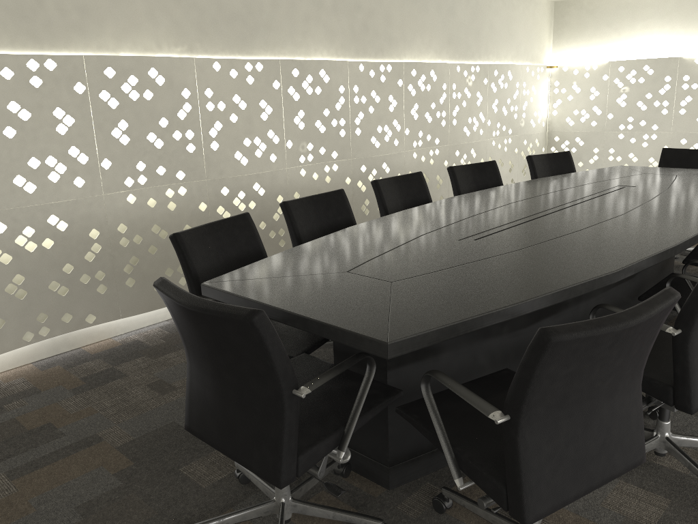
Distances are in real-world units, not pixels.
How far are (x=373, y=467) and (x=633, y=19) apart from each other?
5.38m

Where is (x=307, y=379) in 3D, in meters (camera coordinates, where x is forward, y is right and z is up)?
(1.77, -0.12, -0.34)

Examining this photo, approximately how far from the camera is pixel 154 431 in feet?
7.41

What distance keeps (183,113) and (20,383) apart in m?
1.58

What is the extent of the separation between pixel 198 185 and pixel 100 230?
61cm

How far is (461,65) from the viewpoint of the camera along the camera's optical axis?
16.5 feet

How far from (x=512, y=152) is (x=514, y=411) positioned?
16.4 feet

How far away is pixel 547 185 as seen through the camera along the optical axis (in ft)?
11.2

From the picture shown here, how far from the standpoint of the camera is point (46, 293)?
2.86 meters

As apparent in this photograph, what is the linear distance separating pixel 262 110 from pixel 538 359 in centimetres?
283

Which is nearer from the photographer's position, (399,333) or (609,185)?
(399,333)

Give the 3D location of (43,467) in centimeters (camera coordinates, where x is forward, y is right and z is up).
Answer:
(206, -104, -70)

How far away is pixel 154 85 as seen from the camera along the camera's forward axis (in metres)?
3.07

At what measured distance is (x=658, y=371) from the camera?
1757 mm

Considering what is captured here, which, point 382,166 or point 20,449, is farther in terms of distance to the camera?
point 382,166

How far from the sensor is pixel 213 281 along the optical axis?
1830 millimetres

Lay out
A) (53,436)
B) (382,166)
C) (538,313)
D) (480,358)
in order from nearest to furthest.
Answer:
1. (480,358)
2. (538,313)
3. (53,436)
4. (382,166)

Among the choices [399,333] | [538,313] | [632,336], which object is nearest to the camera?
[632,336]

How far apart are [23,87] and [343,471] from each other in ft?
7.03

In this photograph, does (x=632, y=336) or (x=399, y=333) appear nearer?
(x=632, y=336)

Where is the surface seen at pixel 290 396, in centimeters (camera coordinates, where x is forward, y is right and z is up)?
(137, -13, -30)

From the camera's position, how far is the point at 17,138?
2658 mm

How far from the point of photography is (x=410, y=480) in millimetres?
1907
